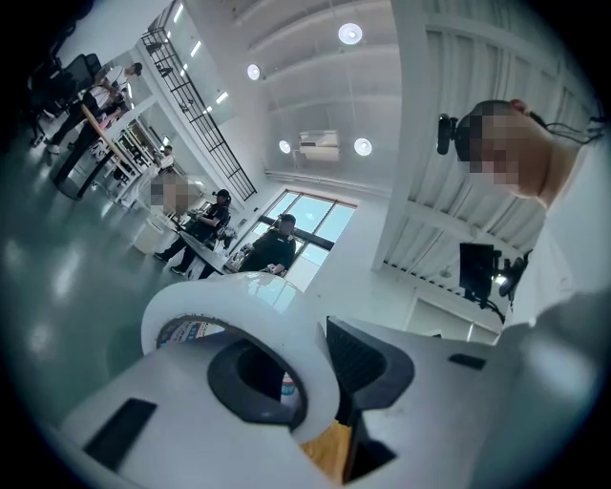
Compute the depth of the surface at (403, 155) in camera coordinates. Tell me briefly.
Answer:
The surface at (403, 155) is at a depth of 1.13 m.
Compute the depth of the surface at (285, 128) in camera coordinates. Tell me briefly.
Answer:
The surface at (285, 128) is at a depth of 4.67 m.
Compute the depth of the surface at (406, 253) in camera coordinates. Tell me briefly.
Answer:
The surface at (406, 253) is at a depth of 2.62 m.
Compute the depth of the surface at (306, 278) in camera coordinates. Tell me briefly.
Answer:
The surface at (306, 278) is at a depth of 3.98 m.
